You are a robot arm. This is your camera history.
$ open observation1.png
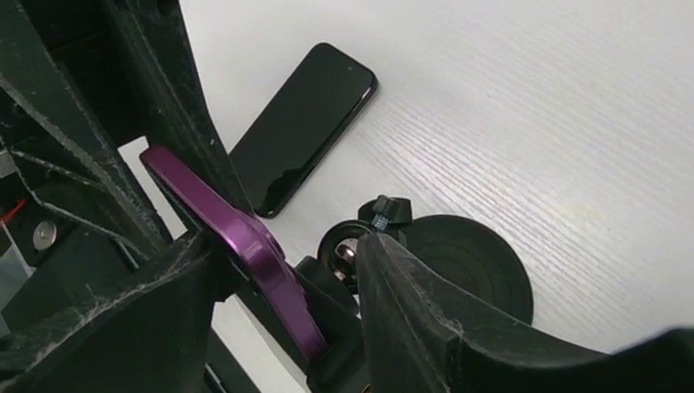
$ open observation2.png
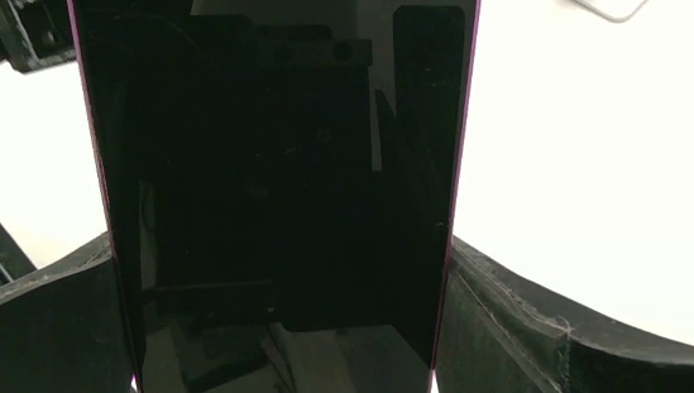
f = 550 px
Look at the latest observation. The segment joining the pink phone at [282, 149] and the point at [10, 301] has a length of 5.2 centimetres.
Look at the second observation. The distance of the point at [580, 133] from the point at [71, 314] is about 39.4 centimetres.
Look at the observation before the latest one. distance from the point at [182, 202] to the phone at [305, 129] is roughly 29.8 centimetres
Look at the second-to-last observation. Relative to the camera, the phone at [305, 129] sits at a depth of 43.9 centimetres.
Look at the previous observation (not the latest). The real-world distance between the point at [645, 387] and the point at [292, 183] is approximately 40.1 centimetres.
